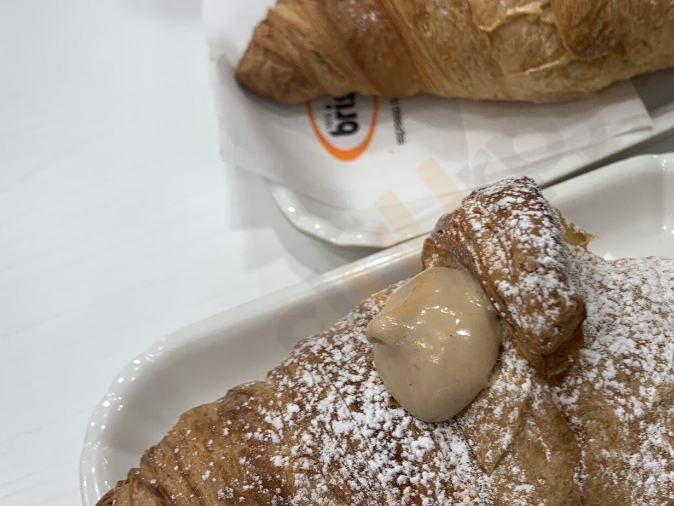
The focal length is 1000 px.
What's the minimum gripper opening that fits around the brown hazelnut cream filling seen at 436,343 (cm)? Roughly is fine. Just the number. 3
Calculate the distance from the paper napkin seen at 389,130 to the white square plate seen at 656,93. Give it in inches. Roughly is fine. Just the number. 3
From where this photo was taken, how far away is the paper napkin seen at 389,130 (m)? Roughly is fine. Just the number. 0.30
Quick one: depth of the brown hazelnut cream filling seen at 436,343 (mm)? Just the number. 202
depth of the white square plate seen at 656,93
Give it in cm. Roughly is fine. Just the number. 30
